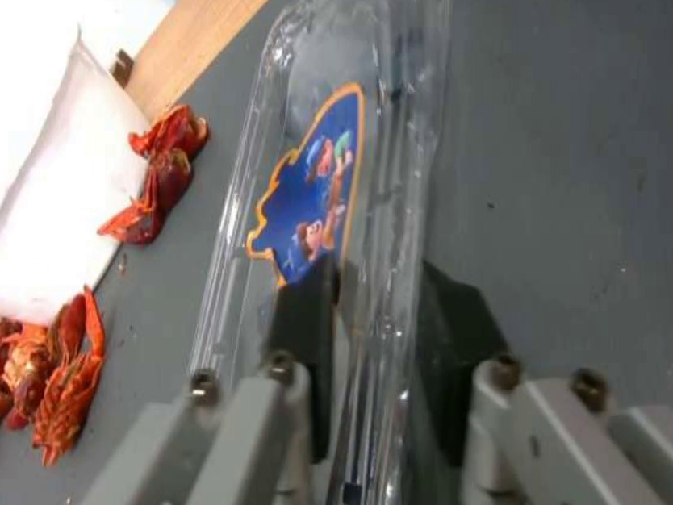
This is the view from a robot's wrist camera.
Operator: Tell me which of the point at [429, 69] and the point at [590, 44] is more distant from the lens. Format: JSON
Robot: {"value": "point at [429, 69]"}
Operator: How much extra distance from the camera does the point at [70, 85] have compared with the point at [298, 185], in centimeters? Format: JSON
Robot: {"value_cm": 14.1}
Operator: I'm wondering how far the takeout container located at [337, 177] is from the point at [530, 323]. Report lengths in centimeters. Format: JSON
Robot: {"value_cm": 7.9}
Operator: How far is the point at [70, 85] away from the point at [298, 185], in centimeters? Format: JSON
Robot: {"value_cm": 25.2}
Operator: What's the depth to the takeout container located at [337, 177], in centimeters? Format: JSON
Robot: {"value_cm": 15.4}
Operator: Depth-wise, the point at [449, 485] or the point at [319, 194]: which comes first? Format: JSON
Robot: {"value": "point at [449, 485]"}
